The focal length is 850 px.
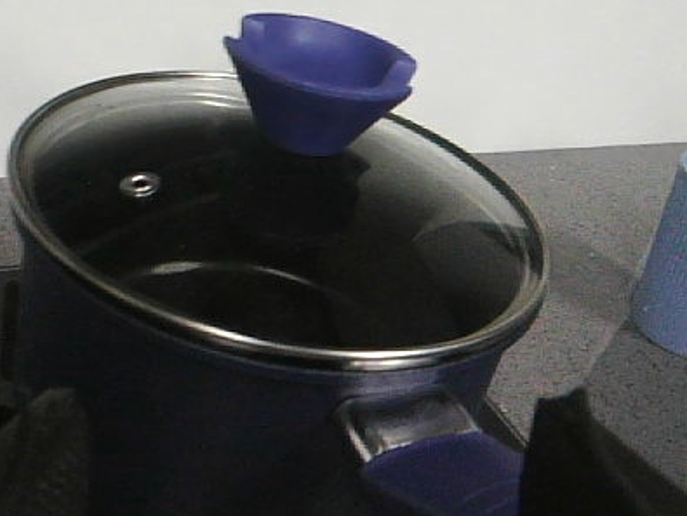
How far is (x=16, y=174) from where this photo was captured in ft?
0.766

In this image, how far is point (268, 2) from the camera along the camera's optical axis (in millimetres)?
527

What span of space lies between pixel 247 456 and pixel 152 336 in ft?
0.141

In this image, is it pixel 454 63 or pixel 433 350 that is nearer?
pixel 433 350

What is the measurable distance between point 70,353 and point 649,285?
0.372 meters

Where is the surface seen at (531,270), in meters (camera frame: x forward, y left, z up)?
(0.257, -0.056, -0.003)

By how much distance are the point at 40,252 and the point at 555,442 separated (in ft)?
0.520

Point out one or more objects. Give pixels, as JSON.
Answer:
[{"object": "blue cone-shaped knob", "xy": [322, 82]}, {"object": "glass lid", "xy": [277, 237]}]

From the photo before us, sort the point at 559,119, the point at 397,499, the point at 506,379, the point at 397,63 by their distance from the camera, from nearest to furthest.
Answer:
the point at 397,499
the point at 397,63
the point at 506,379
the point at 559,119

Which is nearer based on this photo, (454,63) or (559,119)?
(454,63)

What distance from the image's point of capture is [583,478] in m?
0.092

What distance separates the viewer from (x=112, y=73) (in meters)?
0.505

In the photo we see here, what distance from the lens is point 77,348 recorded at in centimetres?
22.6

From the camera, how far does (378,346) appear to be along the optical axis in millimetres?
209

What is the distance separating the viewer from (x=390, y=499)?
0.197 metres

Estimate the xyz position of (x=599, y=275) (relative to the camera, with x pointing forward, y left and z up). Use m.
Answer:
(0.551, -0.162, -0.011)

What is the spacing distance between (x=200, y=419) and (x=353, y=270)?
56 mm

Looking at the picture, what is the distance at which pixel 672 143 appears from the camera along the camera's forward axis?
743 millimetres
